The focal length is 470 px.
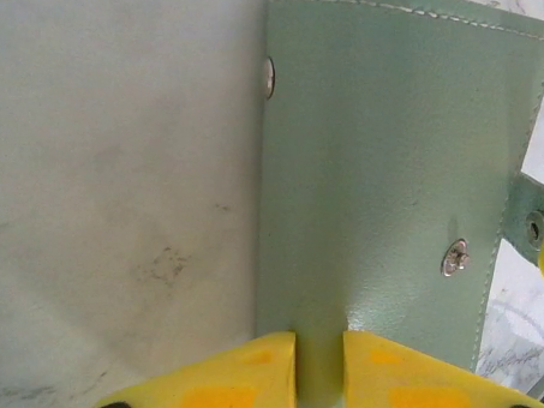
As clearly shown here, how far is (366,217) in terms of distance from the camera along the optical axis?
0.083 metres

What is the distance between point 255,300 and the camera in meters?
0.101

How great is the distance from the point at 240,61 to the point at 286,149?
1.7cm

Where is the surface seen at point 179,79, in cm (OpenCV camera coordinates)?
(-1.4, -2.0, 7.6)

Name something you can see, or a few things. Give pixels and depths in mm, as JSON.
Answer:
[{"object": "snap stud", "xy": [453, 258], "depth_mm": 103}, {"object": "metal rivet", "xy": [268, 78], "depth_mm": 81}]

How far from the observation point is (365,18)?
0.232 ft

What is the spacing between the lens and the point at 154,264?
3.24 inches

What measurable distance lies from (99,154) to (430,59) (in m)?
0.055

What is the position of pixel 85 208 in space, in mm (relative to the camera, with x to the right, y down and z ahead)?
(-27, 1, 72)

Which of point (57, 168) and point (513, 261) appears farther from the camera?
point (513, 261)

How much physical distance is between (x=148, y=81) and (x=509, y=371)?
257 mm

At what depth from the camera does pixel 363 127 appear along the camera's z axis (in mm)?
76

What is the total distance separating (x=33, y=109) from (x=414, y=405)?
2.66 inches

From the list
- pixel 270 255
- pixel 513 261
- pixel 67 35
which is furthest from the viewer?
pixel 513 261

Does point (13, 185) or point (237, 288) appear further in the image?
point (237, 288)

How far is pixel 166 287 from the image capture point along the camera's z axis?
8.5 centimetres

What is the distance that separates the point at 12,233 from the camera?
0.219 ft

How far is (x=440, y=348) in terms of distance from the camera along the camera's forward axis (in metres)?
0.115
